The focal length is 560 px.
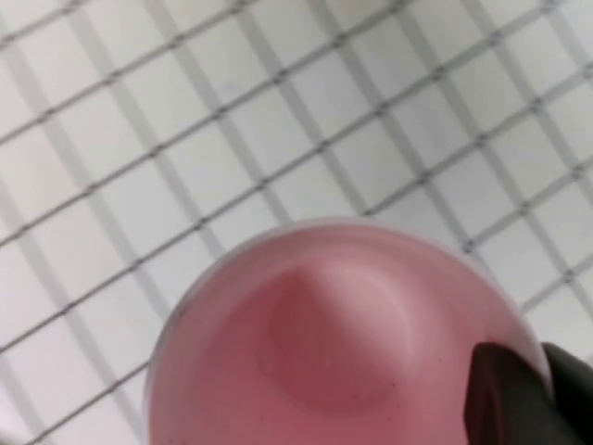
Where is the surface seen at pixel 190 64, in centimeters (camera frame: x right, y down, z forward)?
(-5.3, -8.8, 29.9)

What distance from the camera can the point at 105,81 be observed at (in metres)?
0.293

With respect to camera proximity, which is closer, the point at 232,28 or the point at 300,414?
the point at 300,414

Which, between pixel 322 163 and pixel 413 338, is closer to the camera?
pixel 413 338

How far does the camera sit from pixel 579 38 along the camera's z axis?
32.5 centimetres

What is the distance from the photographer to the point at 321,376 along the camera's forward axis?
160mm

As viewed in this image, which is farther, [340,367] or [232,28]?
[232,28]

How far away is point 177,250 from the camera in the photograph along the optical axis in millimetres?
291

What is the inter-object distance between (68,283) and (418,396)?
7.91 inches

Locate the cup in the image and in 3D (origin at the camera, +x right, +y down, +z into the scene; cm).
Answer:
(333, 343), at (1.3, 3.3, 16.2)

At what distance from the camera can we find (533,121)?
322 mm

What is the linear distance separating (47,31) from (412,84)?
0.647 feet

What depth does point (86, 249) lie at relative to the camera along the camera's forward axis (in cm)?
28.6

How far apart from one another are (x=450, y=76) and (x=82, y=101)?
0.201m

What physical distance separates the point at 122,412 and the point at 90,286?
0.065m

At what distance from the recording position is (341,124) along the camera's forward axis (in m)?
0.309

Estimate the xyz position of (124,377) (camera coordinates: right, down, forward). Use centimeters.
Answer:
(-8.3, 7.6, 28.4)

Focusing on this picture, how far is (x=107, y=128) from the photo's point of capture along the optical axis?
291mm
